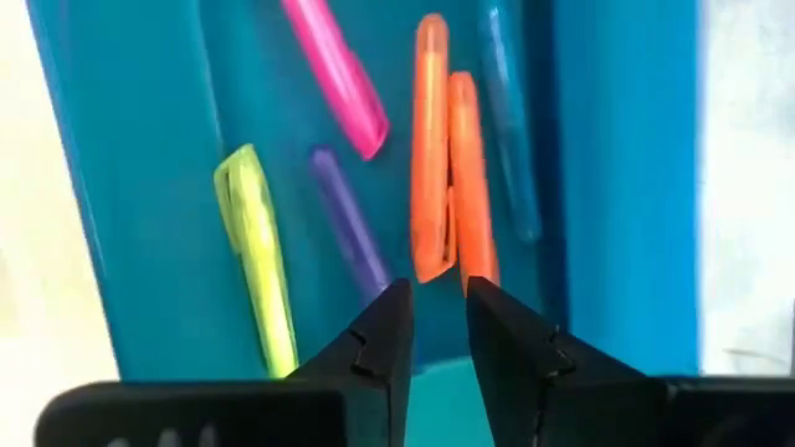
**Question:** To get to the pink marker at 352,97, must the blue translucent rectangular bin at 180,80 move right or left in the picture?
**Answer:** right

**Question:** I need the blue translucent rectangular bin at 180,80 at the orange plastic marker at 431,188. Do I move it left or right in the picture?
**Answer:** right

**Question:** Compared to the blue translucent rectangular bin at 180,80, is the orange plastic marker at 431,188 down or up on screen?
**Answer:** down

**Question:** The pink marker at 352,97 remains still. In the picture, must the orange plastic marker at 431,188 travel down or up to get to it?
**Answer:** up

**Question:** Would the fingertips stop short of the blue translucent rectangular bin at 180,80 with the gripper advancing 12 mm? (Y/N)
**Answer:** Y

